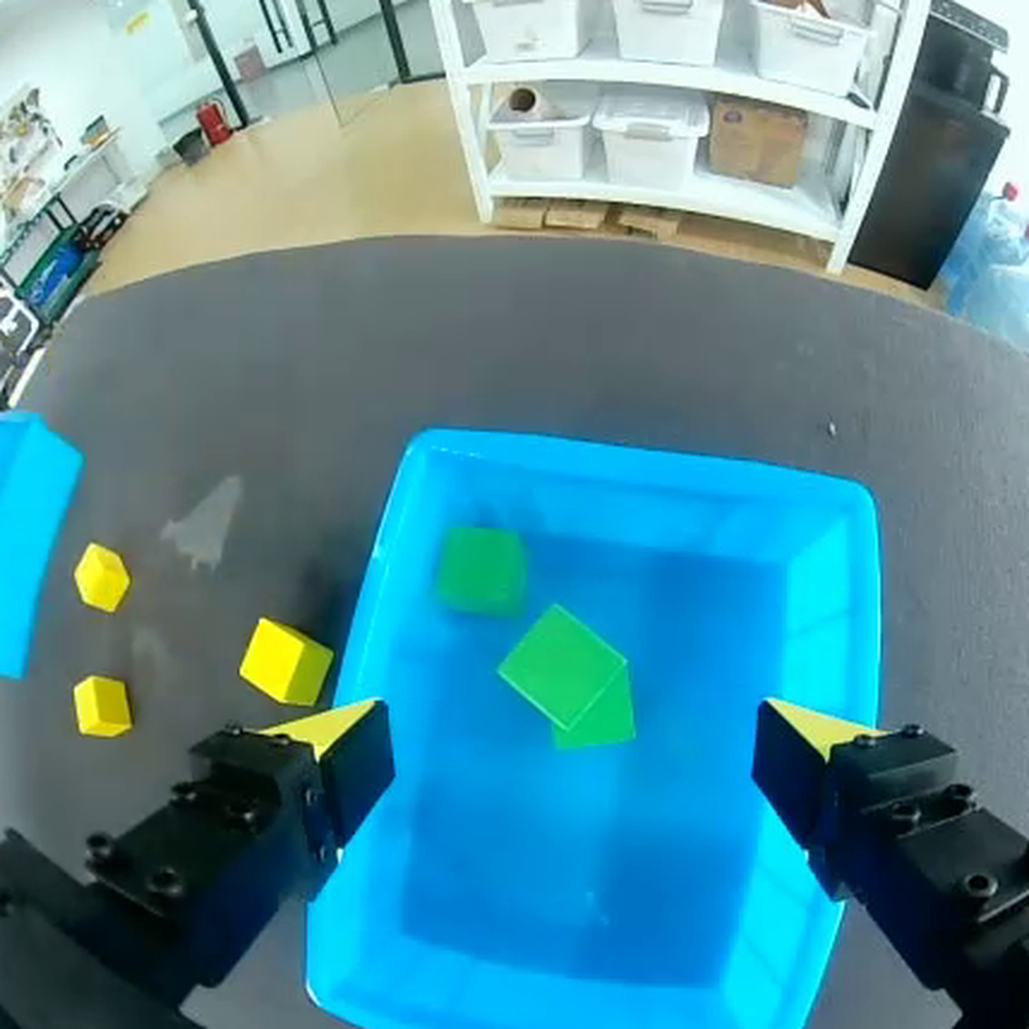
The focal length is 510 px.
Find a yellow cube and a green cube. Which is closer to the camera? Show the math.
Yellow cube: at (284, 665), depth ≈ 18.8 cm
Green cube: at (562, 668), depth ≈ 14.9 cm
Compare the depths: 14.9 < 18.8
Closer: green cube
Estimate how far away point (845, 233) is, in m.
1.12
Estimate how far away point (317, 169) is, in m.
1.72
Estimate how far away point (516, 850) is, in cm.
18.1
